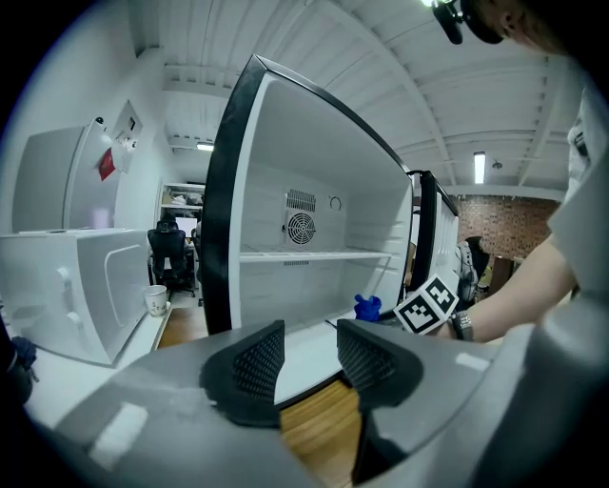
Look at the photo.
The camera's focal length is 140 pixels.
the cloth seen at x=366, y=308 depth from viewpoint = 31.5 cm
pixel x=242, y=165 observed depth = 9.8 cm
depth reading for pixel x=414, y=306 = 18.8 cm
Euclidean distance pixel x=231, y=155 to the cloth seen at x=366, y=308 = 36.6 cm
